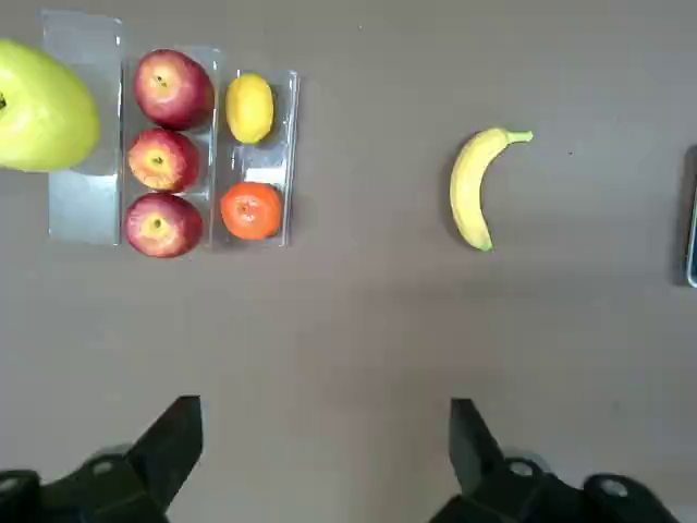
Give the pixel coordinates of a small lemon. column 248, row 107
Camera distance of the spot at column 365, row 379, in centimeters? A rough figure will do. 64 centimetres
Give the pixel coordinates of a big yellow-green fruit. column 44, row 106
